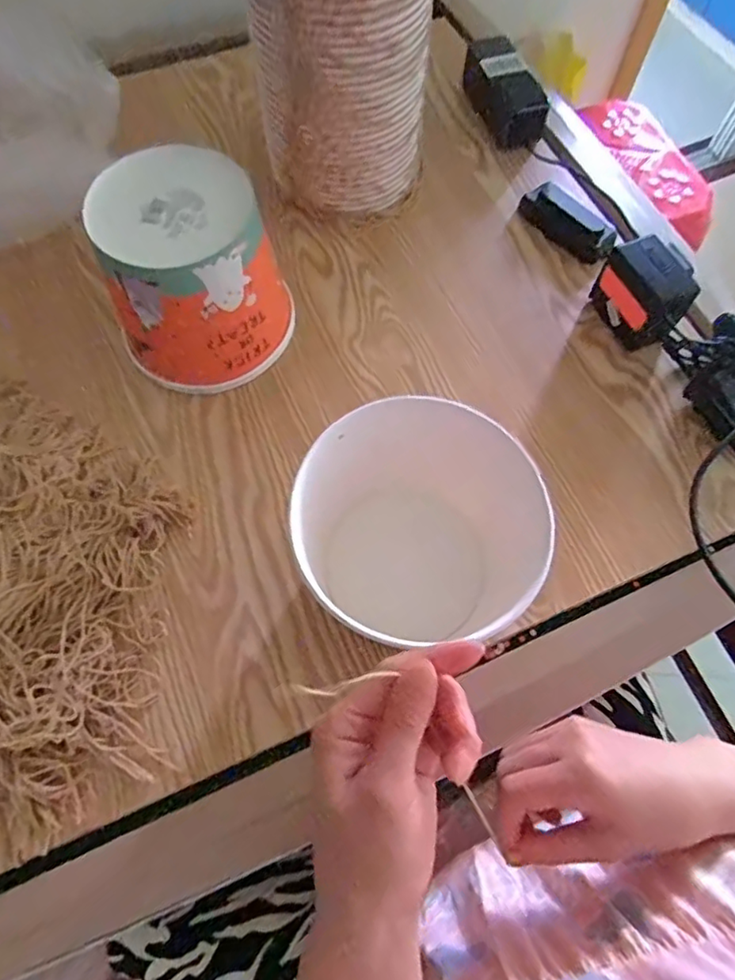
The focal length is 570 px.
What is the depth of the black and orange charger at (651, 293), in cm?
53.7
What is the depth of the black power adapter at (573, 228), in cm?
61.9
